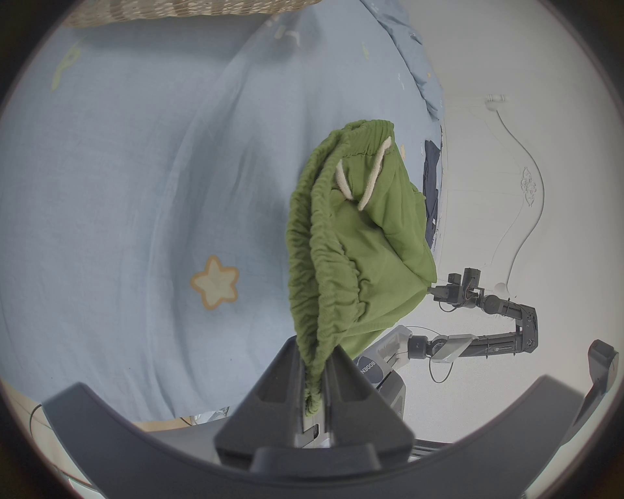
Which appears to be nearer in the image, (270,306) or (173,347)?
(173,347)

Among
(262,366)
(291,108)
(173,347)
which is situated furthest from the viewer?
(262,366)

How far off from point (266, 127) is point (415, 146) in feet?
1.573

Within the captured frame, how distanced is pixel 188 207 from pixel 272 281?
0.280 ft

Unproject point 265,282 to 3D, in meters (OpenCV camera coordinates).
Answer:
(-0.039, 0.027, 0.135)

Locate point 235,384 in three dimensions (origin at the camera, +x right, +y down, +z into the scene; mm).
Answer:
(-71, 126, 123)

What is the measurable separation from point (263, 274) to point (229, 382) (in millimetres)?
108

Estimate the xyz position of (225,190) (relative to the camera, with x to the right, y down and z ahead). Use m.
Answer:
(-0.058, -0.040, 0.102)

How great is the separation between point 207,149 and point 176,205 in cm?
4.1

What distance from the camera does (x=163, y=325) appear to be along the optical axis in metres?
0.081

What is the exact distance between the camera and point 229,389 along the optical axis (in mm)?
118

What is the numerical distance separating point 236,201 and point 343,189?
88 millimetres

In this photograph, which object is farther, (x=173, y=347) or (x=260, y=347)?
(x=260, y=347)

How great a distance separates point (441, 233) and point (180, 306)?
1.123 m

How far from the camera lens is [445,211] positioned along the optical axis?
32.16 inches

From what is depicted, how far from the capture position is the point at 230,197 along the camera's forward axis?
0.106 metres

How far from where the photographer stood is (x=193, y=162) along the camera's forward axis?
84 mm

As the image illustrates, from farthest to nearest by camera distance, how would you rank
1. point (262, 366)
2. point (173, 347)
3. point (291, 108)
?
point (262, 366), point (291, 108), point (173, 347)

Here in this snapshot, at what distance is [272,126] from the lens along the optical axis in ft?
0.377

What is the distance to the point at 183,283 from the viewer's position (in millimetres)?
91

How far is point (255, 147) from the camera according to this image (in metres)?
0.110

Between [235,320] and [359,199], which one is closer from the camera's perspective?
[235,320]

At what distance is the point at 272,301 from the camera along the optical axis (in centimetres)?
14.3
